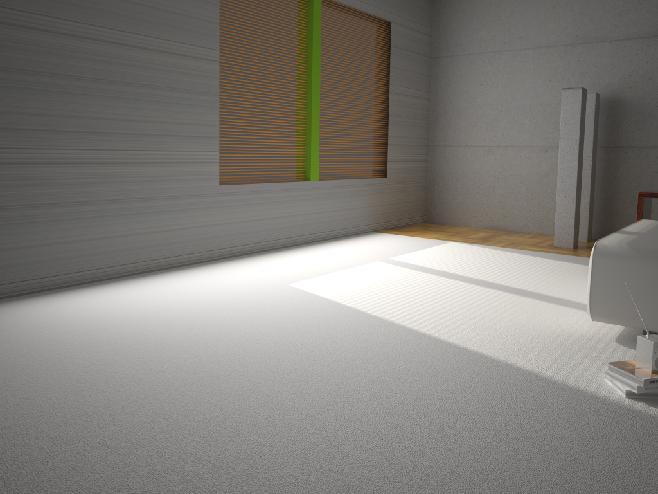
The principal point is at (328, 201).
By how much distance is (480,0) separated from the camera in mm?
7460

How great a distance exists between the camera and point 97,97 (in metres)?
4.06

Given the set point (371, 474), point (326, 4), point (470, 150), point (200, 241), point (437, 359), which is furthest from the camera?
point (470, 150)

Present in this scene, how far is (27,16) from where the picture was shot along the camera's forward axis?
3642 mm

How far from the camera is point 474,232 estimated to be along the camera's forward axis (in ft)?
23.5

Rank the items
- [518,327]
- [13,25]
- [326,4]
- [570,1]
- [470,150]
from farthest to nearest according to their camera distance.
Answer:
[470,150] → [570,1] → [326,4] → [13,25] → [518,327]

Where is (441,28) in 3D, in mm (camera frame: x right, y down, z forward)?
(1543, -2376, 7814)

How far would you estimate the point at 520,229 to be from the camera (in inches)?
288

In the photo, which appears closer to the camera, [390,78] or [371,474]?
[371,474]

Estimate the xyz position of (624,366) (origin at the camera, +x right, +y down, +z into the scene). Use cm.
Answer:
(125, 70, 240)

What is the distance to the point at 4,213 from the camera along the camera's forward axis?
361 cm

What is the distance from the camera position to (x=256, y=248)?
17.8ft

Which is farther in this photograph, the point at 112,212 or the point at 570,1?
the point at 570,1

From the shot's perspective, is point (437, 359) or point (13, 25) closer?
point (437, 359)

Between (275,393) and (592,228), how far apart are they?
5622 mm

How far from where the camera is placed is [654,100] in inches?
248

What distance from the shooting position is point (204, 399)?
87.9 inches

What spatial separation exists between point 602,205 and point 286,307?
4728mm

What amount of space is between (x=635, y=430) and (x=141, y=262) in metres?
3.52

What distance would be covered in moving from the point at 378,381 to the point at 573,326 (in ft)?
4.80

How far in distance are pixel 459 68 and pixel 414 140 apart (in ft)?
3.76

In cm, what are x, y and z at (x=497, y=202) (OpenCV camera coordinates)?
(221, 2, 748)

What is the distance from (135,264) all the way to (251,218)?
1.27m
